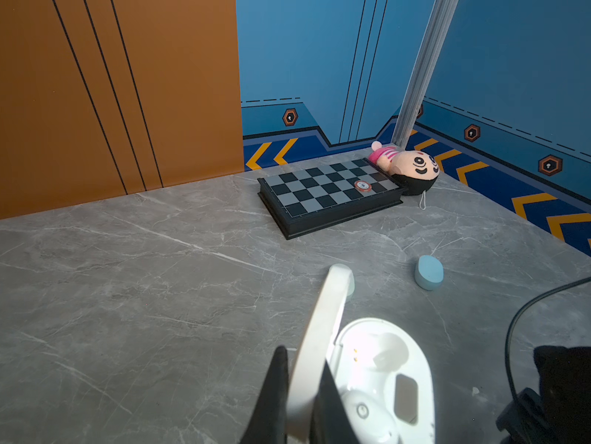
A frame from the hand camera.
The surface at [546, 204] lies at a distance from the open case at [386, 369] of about 779 millimetres.
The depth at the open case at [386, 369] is 103 millimetres.
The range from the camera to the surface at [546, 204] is 606 millimetres.
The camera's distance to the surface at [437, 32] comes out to 703 millimetres.
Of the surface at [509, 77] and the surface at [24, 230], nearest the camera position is the surface at [24, 230].
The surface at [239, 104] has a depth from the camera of 575 millimetres.
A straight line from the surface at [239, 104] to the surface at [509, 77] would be 675 millimetres long.
